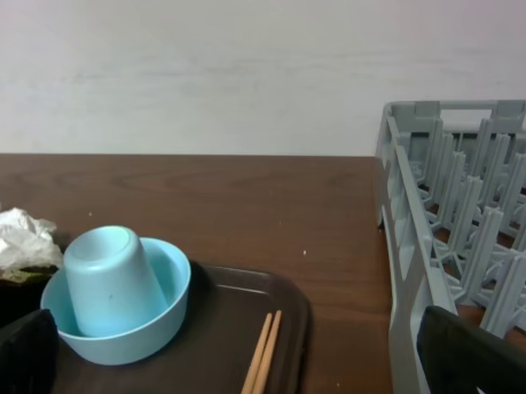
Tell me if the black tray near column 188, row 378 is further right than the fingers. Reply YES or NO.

NO

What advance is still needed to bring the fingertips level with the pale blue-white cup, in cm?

14.1 centimetres

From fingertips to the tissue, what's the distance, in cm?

37.7 centimetres

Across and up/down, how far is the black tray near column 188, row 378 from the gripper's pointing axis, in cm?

left: 3.1 centimetres / down: 16.0 centimetres

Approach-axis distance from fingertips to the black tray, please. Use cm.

12.4 centimetres

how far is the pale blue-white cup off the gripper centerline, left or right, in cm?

left: 8.1 centimetres

